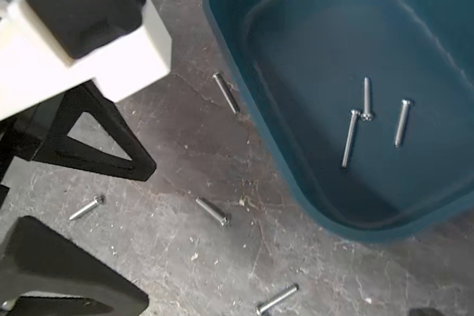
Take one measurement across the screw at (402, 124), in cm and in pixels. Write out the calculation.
Actual size: about 3.5 cm
Opposite edges: (398, 147), (407, 99)
Size in the image = sqrt((407 - 398)^2 + (147 - 99)^2) = 49 px
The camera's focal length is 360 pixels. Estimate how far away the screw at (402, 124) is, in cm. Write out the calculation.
Depth = focal length * actual size / size in the image = 360 * 3.5 / 49 = 25.7 cm
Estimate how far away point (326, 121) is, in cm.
29.2
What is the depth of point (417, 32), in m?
0.295
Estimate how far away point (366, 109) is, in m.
0.283
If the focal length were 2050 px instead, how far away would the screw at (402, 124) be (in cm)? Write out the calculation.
Depth = focal length * actual size / size in the image = 2050 * 3.5 / 49 = 146.4 cm
